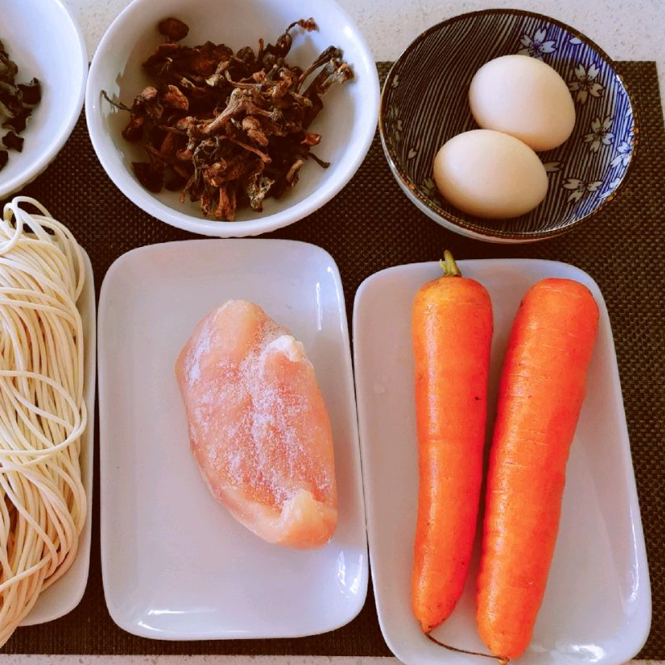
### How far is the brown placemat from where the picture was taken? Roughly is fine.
About 54 cm.

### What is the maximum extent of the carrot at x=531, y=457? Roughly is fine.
About 18 cm.

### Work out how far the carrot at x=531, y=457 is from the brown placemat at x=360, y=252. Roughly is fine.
About 13 cm.

